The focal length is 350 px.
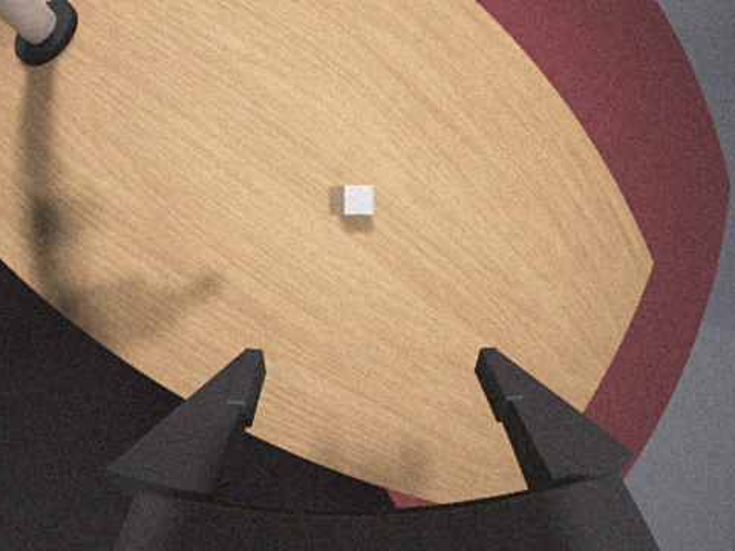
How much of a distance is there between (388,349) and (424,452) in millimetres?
188

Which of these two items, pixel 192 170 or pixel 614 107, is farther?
pixel 614 107

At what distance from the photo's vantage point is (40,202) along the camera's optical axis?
9.92 inches

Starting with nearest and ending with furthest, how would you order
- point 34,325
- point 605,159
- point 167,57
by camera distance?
point 167,57
point 34,325
point 605,159

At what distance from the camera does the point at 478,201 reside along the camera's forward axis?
42.5 centimetres

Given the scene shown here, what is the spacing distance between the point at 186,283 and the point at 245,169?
0.135 metres

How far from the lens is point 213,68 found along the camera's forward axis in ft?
0.978

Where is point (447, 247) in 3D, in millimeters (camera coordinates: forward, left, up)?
(419, -99, 35)

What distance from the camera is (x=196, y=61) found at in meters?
0.290

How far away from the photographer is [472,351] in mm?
457

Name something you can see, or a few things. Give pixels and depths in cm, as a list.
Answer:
- cube (356, 201): 34.1 cm

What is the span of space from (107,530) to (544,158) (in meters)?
0.796

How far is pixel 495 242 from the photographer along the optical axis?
44.3 centimetres

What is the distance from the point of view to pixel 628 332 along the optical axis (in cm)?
210.0

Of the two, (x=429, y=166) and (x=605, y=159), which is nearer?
(x=429, y=166)

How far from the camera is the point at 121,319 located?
30.5 cm

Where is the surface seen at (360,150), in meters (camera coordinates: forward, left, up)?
(0.366, 0.007, 0.138)

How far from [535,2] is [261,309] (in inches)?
89.78
